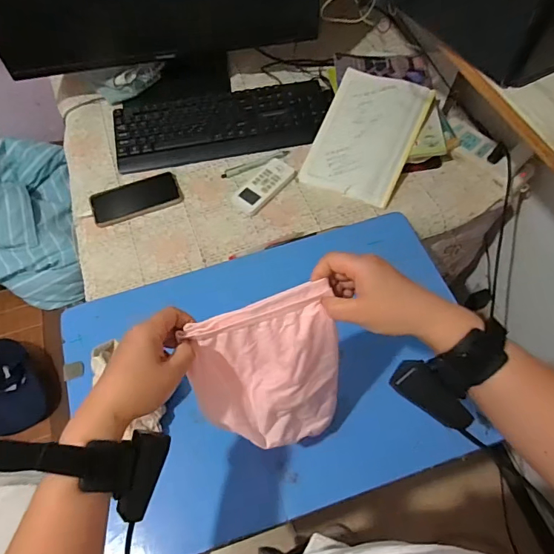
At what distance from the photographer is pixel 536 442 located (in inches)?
13.20

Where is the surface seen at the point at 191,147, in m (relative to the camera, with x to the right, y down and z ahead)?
(-0.171, -0.259, 0.876)

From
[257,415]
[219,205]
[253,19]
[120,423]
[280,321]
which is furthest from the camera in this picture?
[253,19]

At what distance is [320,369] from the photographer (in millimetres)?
471

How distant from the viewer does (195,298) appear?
0.75 m

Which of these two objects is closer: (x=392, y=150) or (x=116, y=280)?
(x=116, y=280)

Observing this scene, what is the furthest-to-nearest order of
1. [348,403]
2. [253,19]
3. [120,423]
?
[253,19] > [348,403] > [120,423]

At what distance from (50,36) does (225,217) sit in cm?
49.9

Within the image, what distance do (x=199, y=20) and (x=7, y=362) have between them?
85.2cm

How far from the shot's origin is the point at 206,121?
34.98 inches

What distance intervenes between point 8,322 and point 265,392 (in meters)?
0.90

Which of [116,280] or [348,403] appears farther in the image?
[116,280]

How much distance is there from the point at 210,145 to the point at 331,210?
286 mm

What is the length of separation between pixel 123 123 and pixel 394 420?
0.75 m

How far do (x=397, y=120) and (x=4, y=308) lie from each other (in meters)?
1.03

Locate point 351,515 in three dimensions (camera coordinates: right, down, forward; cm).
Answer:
(20.9, 66.9, 118.4)

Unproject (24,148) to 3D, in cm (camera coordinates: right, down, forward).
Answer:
(-66.4, -33.6, 114.2)

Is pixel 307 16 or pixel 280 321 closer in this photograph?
pixel 280 321

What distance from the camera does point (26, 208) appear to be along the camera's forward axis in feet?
3.50

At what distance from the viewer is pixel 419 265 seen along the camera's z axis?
0.72 m

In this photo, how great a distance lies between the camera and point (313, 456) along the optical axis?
57.3 cm

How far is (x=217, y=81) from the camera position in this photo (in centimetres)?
98.5

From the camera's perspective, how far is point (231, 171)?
0.86m
